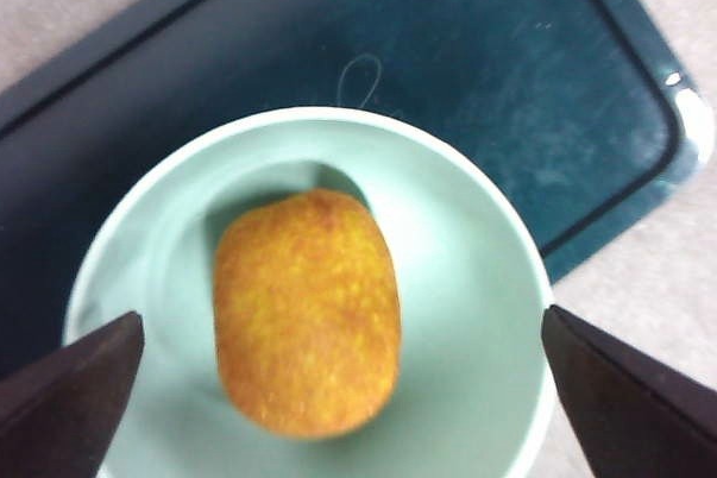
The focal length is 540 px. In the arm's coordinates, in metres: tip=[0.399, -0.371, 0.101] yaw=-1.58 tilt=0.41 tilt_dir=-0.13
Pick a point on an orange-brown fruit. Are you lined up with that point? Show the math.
Orange-brown fruit: at (307, 313)
Where the gripper would land: (345, 307)
Error right in the image: about -0.010 m
Error up in the image: about -0.001 m
Image right, in the arm's axes = (cos(yaw), sin(yaw)) = (cos(-1.58), sin(-1.58)) = (-0.009, -1.000)
Image up, in the arm's axes = (-sin(yaw), cos(yaw)) = (1.000, -0.009)
Move = error right * image right + error up * image up = -0.010 * (-0.009, -1.000) + (-0.001) * (1.000, -0.009) = (-0.001, 0.010) m
Target = tip + move = (0.399, -0.371) + (-0.001, 0.010) = (0.398, -0.361) m
Length of the move = sqrt((-0.001)^2 + 0.010^2) = 0.010 m
Lined up (within 0.02 m)? 0.010 < 0.02, so yes
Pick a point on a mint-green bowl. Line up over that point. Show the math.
Mint-green bowl: at (467, 265)
Where the gripper would land: (345, 307)
Error right in the image: about 0.039 m
Error up in the image: about 0.008 m
Image right, in the arm's axes = (cos(yaw), sin(yaw)) = (cos(-1.58), sin(-1.58)) = (-0.009, -1.000)
Image up, in the arm's axes = (-sin(yaw), cos(yaw)) = (1.000, -0.009)
Move = error right * image right + error up * image up = 0.039 * (-0.009, -1.000) + 0.008 * (1.000, -0.009) = (0.008, -0.039) m
Target = tip + move = (0.399, -0.371) + (0.008, -0.039) = (0.407, -0.410) m
Length of the move = sqrt(0.008^2 + (-0.039)^2) = 0.040 m
Lined up to begin with (within 0.02 m)? 0.040 >= 0.02, so no
